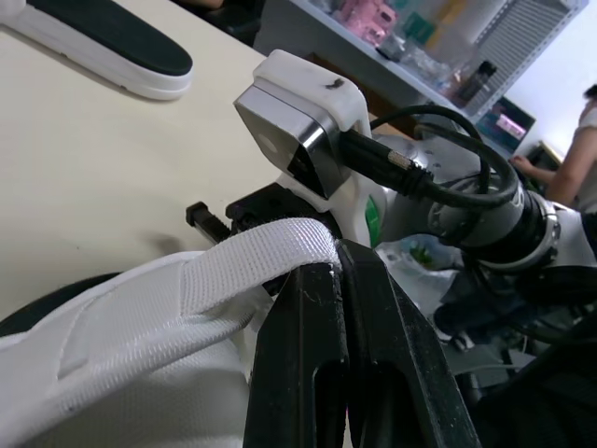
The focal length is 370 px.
Comparing the surface at x=137, y=81 and the white strap seen at x=244, y=265, the smaller distance from the camera belongs to the white strap seen at x=244, y=265.
Comparing the surface at x=306, y=230 and the surface at x=178, y=249, the smaller distance from the camera belongs to the surface at x=306, y=230.
Comparing the surface at x=240, y=300 and the surface at x=118, y=17, the smaller distance from the camera belongs to the surface at x=240, y=300.
The range from the camera to the surface at x=175, y=358 is 74 millimeters.
From the viewpoint of this photo, the surface at x=131, y=330 is 76 millimeters away.
The estimated distance from the white strap seen at x=244, y=265 to the surface at x=131, y=330 is 27 millimeters.
The straight-line distance between the surface at x=118, y=17 and the surface at x=175, y=358 is 338 millimeters.
